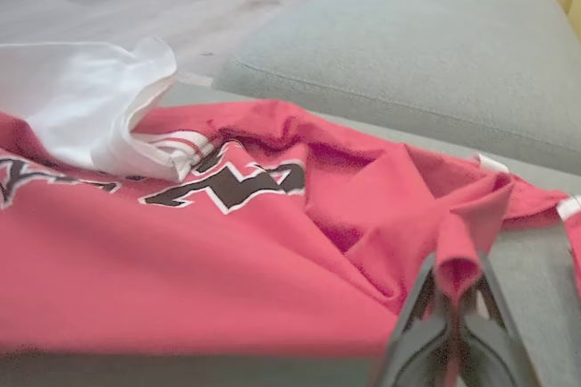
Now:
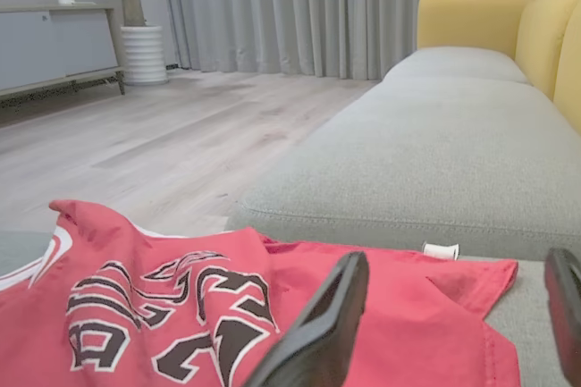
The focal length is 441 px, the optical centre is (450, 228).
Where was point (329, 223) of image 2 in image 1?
[321, 92]
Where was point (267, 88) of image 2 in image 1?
out of view
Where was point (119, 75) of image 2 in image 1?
out of view
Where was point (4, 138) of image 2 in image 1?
out of view
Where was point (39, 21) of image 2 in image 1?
out of view
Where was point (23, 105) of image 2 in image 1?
out of view
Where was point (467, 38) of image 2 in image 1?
out of view
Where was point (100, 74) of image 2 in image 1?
out of view
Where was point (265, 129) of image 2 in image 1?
out of view
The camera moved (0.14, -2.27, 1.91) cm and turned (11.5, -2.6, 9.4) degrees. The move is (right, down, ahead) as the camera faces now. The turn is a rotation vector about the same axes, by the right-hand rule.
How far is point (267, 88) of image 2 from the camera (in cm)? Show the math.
In image 1: out of view, so can't triangulate
Estimated depth ≈ 292.2 cm
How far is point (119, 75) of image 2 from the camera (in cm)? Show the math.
In image 1: out of view, so can't triangulate
Estimated depth ≈ 252.3 cm
